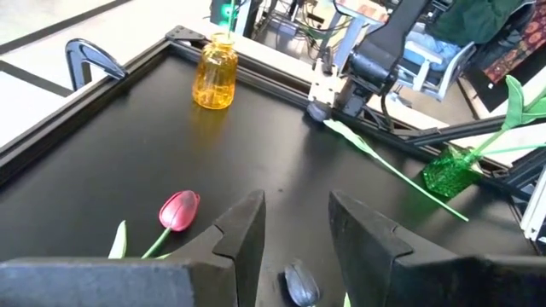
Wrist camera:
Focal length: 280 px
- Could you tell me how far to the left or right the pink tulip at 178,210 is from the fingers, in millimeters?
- Left by 111 millimeters
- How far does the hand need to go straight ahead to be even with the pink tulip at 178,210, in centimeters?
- 15.5 centimeters
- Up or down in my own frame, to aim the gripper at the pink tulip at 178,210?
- Down
